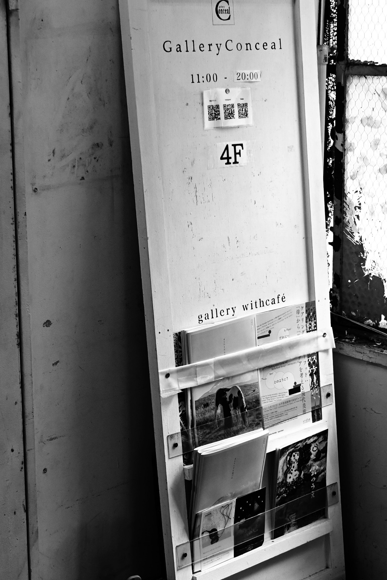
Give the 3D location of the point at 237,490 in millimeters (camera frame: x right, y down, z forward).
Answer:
(122, 560, 2583)

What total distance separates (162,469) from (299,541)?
0.58 meters

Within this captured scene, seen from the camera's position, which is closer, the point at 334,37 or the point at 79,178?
the point at 79,178

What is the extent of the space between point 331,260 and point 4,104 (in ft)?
4.22

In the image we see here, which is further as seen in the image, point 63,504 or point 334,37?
point 334,37

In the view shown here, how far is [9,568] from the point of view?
7.64 feet

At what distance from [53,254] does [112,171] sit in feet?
0.91

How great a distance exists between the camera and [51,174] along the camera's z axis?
2.32 meters

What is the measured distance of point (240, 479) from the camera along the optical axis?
2579 millimetres

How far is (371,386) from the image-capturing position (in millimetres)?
2893

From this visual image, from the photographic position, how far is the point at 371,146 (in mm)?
2900

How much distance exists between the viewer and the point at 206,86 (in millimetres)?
2497

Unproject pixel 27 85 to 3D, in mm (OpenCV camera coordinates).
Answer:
(-398, -488, 2238)

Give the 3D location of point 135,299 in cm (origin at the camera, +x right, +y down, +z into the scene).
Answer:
(-16, 3, 254)

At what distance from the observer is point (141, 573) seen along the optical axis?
266cm

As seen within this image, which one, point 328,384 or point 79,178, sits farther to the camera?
point 328,384

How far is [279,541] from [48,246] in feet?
3.68

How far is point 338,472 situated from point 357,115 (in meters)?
1.11

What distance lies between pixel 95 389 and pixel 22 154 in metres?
0.66

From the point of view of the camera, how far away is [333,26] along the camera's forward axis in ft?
9.61

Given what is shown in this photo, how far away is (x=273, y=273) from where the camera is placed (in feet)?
8.88
